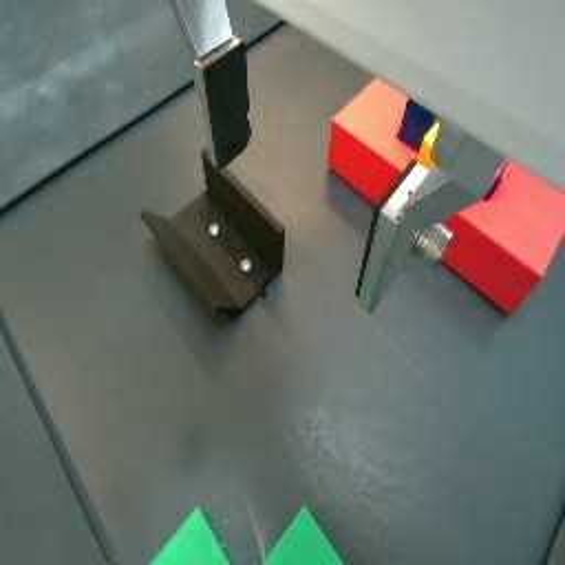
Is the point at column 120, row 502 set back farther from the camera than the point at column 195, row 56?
Yes

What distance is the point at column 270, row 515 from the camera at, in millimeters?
263 millimetres

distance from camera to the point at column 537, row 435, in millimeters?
288 millimetres

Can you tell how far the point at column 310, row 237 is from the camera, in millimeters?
379 millimetres

